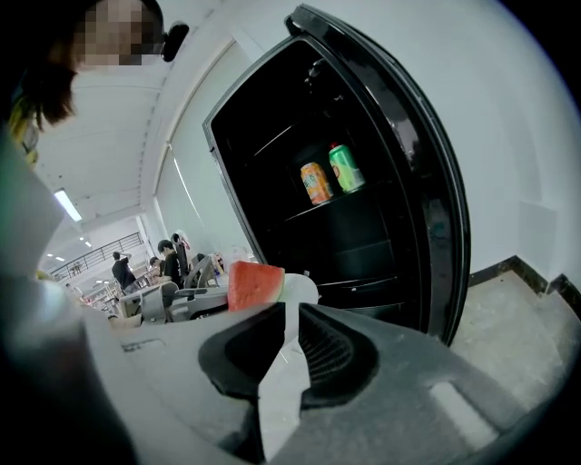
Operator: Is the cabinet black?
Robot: Yes, it's black.
Operator: Estimate the true distance between the orange can at (314, 183) and the watermelon at (254, 283). Give it in mm.
Robot: 286
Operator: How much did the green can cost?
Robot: Can't tell from the photo.
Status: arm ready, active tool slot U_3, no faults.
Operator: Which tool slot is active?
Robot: U_3
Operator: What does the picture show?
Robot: A wrist-level view of a gripper near a red watermelon-like wedge, with an open black cabinet holding two cans and people in the background of a bright room.
